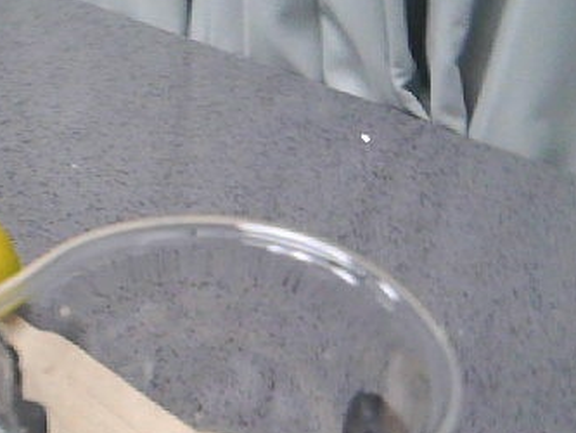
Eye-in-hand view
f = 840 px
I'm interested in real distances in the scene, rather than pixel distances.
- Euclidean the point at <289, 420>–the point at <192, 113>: 481mm
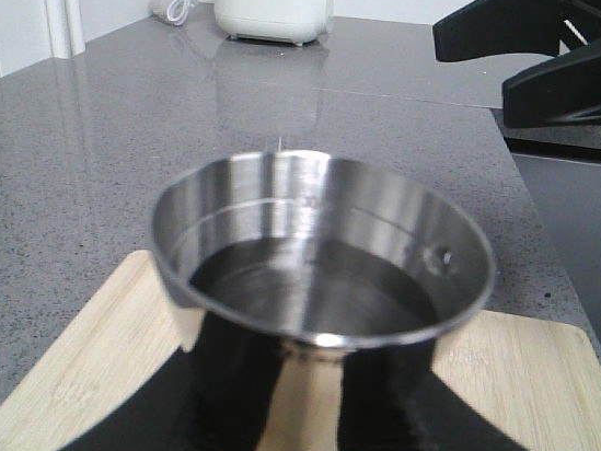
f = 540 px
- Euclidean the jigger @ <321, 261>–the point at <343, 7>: 1228mm
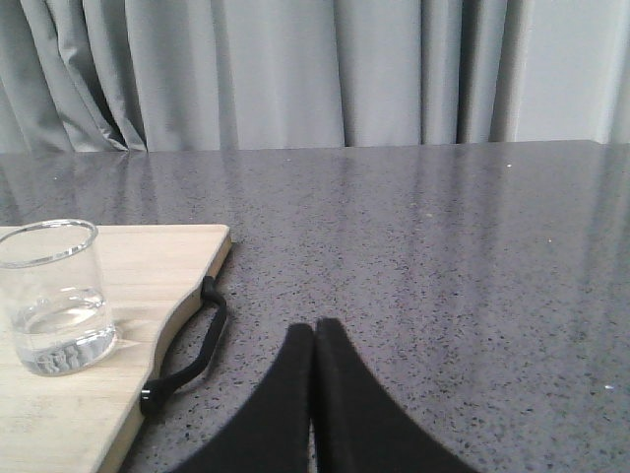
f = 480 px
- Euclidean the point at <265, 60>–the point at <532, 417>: 582mm
